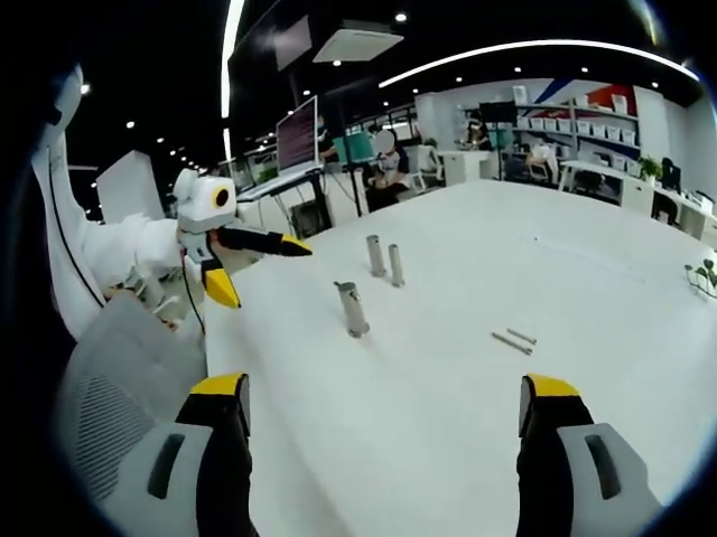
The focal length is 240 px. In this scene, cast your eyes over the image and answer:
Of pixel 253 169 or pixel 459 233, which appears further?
pixel 253 169

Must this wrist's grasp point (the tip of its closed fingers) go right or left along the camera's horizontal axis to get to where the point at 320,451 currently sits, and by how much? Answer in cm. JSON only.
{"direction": "left", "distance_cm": 4.7}

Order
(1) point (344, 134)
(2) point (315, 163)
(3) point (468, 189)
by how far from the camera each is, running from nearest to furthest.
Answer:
(2) point (315, 163), (3) point (468, 189), (1) point (344, 134)

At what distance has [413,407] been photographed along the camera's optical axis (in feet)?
0.588

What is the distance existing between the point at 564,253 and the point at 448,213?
338mm

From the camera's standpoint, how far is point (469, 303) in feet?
0.929

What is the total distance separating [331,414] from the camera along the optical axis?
0.186m

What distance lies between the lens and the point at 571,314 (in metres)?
0.215

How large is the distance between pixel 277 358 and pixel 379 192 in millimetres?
2361

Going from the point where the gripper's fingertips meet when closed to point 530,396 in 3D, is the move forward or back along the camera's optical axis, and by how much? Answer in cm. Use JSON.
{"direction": "back", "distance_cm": 5.5}

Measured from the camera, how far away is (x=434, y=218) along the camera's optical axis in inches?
23.03

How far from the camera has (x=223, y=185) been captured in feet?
0.767

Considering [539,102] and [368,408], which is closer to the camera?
[368,408]

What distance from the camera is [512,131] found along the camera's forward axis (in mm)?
3804

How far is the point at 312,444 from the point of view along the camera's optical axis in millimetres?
159

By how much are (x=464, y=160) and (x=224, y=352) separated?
3.414 meters

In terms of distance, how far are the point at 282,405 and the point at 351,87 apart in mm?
2155

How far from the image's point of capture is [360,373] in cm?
22.5

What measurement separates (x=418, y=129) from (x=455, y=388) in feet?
20.995

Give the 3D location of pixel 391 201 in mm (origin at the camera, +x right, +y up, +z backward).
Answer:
(204, 773, -2475)

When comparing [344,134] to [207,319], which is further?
[344,134]

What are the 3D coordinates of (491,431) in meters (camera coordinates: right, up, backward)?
(0.094, -0.125, -0.140)

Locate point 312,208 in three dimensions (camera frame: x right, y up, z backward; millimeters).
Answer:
(-685, 738, -2563)

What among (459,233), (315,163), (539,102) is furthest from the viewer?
(539,102)

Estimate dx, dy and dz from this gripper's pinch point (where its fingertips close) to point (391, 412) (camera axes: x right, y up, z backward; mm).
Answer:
(12, -57, -54)

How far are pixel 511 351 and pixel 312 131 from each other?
76.1 cm

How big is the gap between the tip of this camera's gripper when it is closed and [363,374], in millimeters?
106
